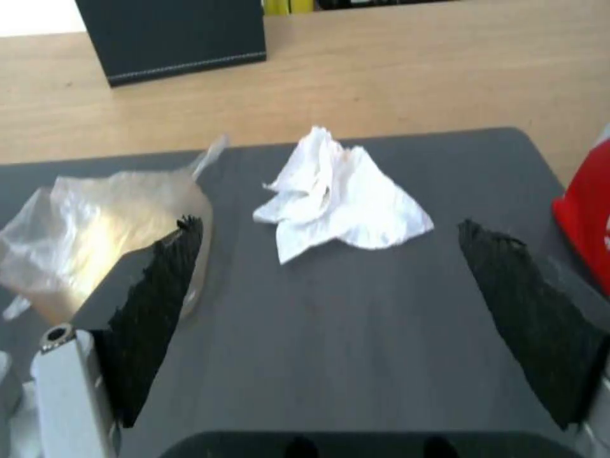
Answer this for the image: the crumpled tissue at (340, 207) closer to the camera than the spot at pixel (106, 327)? no
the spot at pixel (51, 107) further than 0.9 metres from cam no
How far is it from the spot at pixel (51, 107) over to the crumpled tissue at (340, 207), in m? approx. 0.368 metres
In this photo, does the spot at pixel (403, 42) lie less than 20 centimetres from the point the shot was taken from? no
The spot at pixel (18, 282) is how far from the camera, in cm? approx. 17.2 centimetres
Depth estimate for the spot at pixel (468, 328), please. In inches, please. approx. 7.6 inches
